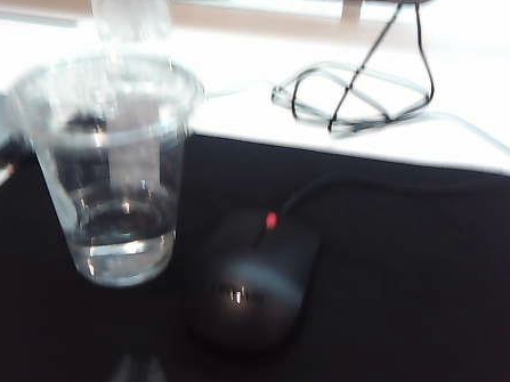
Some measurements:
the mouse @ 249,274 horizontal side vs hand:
Right.
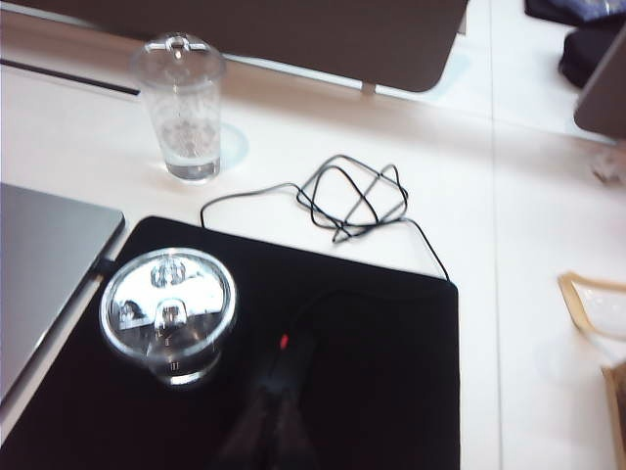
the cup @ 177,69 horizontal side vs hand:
Left.
